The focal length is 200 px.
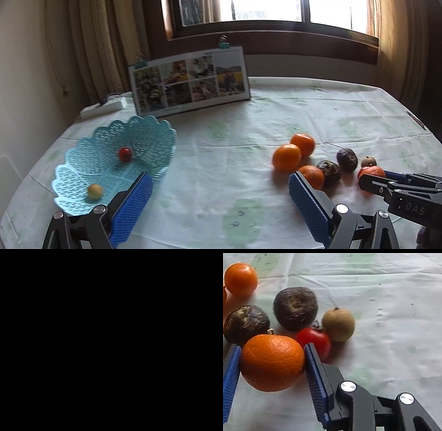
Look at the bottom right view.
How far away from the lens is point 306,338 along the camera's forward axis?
142 mm

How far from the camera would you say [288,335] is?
169 mm

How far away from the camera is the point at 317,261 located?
0.22 m

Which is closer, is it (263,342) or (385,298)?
(263,342)

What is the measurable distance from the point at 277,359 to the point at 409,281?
159 mm

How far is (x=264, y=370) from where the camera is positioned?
0.10 meters

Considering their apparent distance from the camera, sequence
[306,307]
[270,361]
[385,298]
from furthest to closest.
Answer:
1. [385,298]
2. [306,307]
3. [270,361]

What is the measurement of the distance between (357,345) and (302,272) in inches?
4.35

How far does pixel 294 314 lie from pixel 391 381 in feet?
0.30

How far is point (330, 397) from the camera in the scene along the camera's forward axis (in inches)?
3.27

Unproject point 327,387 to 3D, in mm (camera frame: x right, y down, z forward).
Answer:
(-1, 20, 87)

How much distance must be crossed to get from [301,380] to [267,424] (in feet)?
0.14

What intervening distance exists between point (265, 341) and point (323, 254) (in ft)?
0.53

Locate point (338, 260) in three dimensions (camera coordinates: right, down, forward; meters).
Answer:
(0.010, -0.092, 0.217)

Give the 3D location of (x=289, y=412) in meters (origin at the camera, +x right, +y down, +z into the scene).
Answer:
(-0.027, 0.052, 0.136)

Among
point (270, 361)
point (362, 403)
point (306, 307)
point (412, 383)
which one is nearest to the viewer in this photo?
point (362, 403)

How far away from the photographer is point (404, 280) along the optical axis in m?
0.19

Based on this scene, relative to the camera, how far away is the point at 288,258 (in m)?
0.23

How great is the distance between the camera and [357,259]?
0.21 metres

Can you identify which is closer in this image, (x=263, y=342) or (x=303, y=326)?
(x=263, y=342)

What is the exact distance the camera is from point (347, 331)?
150 mm

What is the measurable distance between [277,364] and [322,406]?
0.04 m

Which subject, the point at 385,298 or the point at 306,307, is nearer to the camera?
the point at 306,307
